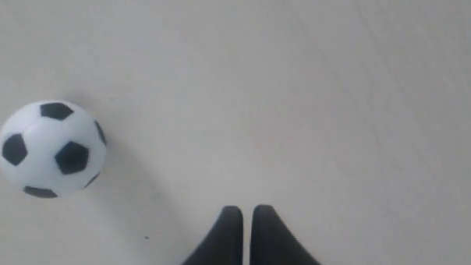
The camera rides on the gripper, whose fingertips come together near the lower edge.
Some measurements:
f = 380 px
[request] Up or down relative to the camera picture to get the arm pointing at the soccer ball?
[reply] Up.
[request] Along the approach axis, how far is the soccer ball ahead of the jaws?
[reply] 1.6 cm.
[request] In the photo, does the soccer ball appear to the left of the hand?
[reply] Yes.
